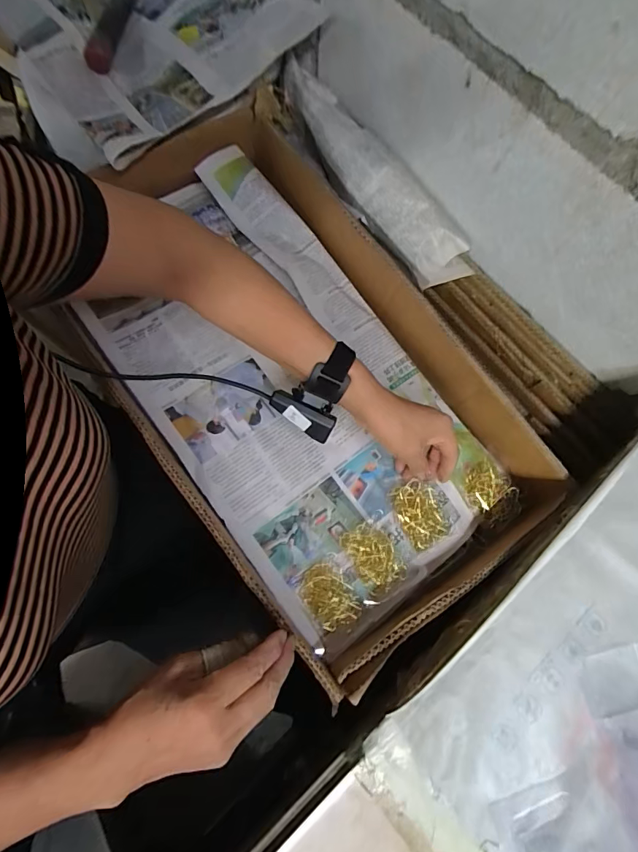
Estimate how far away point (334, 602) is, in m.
0.431
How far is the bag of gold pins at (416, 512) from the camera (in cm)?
46.6
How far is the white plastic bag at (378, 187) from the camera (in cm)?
55.2
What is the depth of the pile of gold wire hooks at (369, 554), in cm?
45.1
